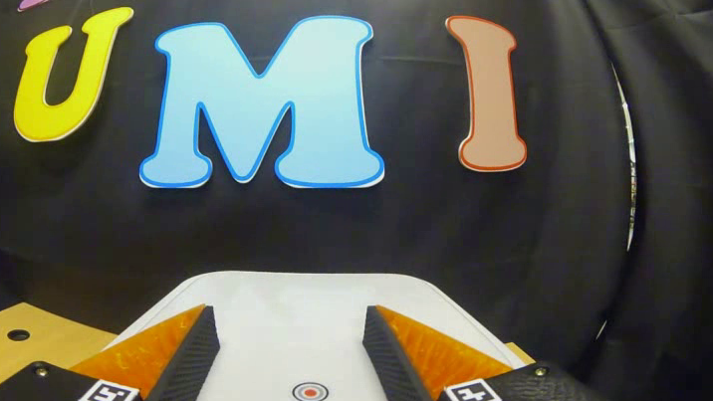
<question>Estimate the distance from the camera to the point at (320, 103). Roughly is fine.</question>
<answer>The point at (320, 103) sits about 410 millimeters away.</answer>
<question>Looking at this photo, what's the depth of the point at (254, 150)? Roughly is fine.</question>
<answer>401 millimeters or so.</answer>
<question>what depth is the point at (440, 355) at
Roughly is fine.</question>
<answer>Around 107 millimeters.</answer>
